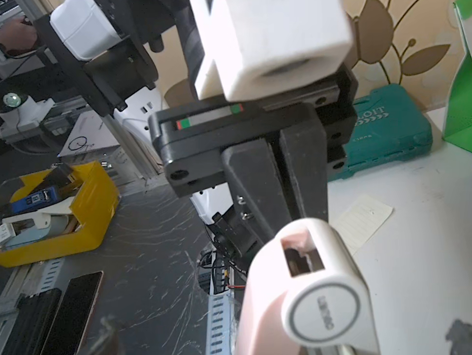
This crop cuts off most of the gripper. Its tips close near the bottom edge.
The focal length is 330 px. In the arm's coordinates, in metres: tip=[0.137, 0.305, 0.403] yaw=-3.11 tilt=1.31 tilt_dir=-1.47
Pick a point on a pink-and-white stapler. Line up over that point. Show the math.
Pink-and-white stapler: at (304, 306)
Where the gripper would land: (283, 348)
Gap right in the picture ≈ 0.009 m
Gap up in the picture ≈ 0.005 m
Picture right, in the arm's axes = (cos(yaw), sin(yaw)) = (cos(-3.11), sin(-3.11)) = (-1.000, -0.032)
Picture up, in the arm's axes = (-sin(yaw), cos(yaw)) = (0.032, -1.000)
Move = gap right * picture right + gap up * picture up = 0.009 * (-1.000, -0.032) + 0.005 * (0.032, -1.000) = (-0.009, -0.005) m
Target = tip + move = (0.137, 0.305) + (-0.009, -0.005) = (0.128, 0.300) m
Distance to move = sqrt((-0.009)^2 + (-0.005)^2) = 0.010 m
Lined up before the move (within 0.02 m)? 0.010 < 0.02, so yes
